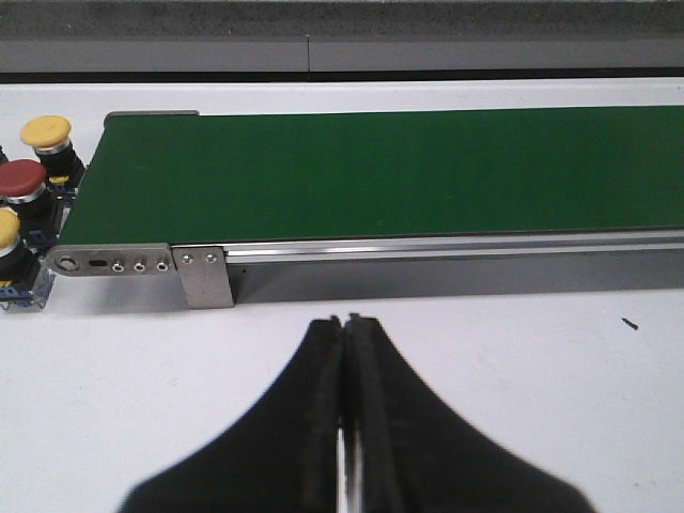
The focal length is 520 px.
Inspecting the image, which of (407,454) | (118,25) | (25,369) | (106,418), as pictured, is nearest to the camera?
(407,454)

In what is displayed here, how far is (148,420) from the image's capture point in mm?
339

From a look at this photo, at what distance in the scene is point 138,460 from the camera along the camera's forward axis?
32.2 centimetres

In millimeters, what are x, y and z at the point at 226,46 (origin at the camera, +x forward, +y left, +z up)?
(588, 130, 208)

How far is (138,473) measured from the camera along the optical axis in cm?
31.7

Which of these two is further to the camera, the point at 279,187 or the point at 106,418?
the point at 279,187

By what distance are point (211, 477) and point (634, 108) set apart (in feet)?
1.685

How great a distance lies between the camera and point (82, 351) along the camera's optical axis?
14.64 inches

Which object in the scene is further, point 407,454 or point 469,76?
point 469,76

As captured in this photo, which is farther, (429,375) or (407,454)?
(429,375)

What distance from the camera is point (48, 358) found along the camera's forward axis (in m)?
0.367

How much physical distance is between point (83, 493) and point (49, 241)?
0.645 feet

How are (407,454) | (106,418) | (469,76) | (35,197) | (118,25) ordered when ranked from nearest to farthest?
(407,454) < (106,418) < (35,197) < (118,25) < (469,76)

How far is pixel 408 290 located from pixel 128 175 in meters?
0.232

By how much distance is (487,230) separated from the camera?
366 millimetres

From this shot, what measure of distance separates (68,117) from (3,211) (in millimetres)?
234

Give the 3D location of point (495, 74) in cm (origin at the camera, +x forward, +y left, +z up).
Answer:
(63.3, -18.3, 19.0)

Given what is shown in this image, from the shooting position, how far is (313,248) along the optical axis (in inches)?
14.16

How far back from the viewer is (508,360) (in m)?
0.375

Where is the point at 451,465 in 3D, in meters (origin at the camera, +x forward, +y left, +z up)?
(0.064, -0.013, -0.028)

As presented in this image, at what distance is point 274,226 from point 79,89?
373mm

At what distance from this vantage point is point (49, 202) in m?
0.408

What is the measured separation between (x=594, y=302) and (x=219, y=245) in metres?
0.289
